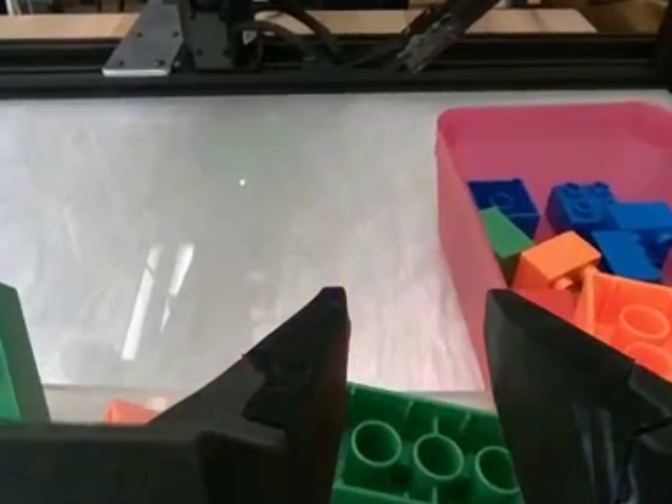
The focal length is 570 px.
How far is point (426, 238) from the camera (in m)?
0.315
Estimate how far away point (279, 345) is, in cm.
8.0
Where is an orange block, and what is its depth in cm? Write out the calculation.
Position in the image: (557, 263)
Opposite edges: (521, 261), (599, 258)
Apparent size = √((599 - 521)² + (261 - 258)²) = 78 px
True size ≈ 3.5 cm
Depth = focal length · true size / apparent size = 570 · 3.5 / 78 = 25.6 cm
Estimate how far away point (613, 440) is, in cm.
6.0
